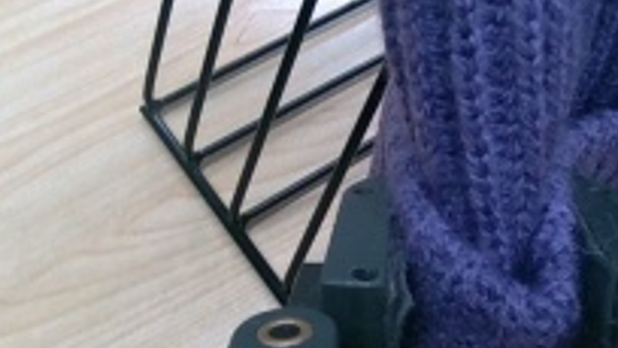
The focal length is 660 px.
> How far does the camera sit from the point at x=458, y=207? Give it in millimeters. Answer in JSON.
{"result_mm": 81}
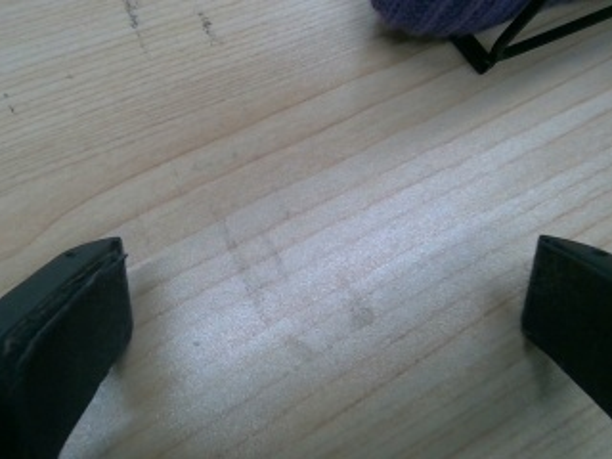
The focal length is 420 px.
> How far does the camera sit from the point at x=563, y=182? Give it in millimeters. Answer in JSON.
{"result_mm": 117}
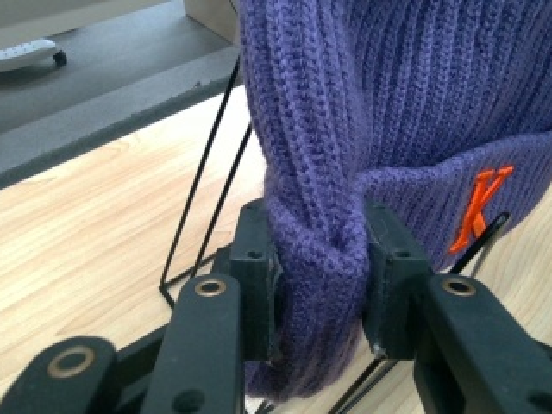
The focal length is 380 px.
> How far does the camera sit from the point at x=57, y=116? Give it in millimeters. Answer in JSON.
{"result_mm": 1369}
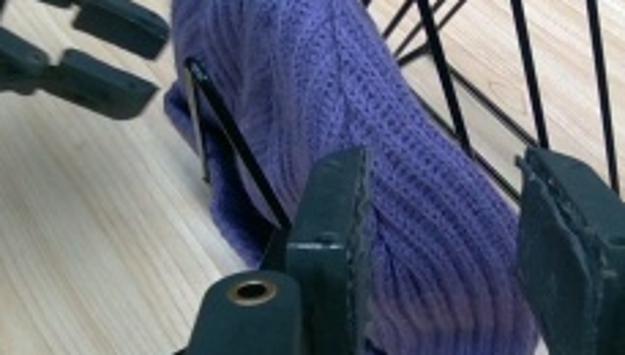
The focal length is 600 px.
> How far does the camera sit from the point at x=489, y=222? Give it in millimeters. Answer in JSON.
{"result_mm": 148}
